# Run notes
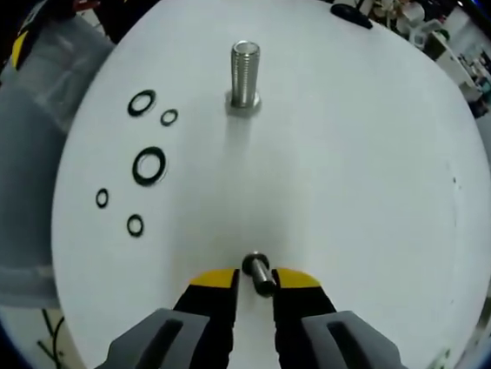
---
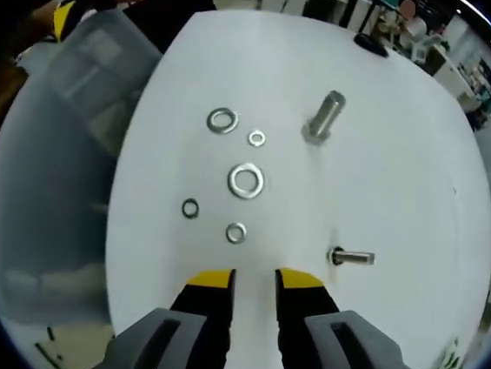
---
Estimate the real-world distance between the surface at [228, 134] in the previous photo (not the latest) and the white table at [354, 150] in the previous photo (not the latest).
Roughly 11.8 cm.

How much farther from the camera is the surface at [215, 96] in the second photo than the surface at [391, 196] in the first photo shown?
6.9 cm.

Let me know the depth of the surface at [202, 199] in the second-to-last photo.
Roughly 13.8 cm.

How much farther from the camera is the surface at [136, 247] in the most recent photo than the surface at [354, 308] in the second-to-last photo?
3.9 cm.

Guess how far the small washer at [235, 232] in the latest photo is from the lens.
Roughly 16.4 cm.

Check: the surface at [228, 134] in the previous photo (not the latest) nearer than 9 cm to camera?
No.

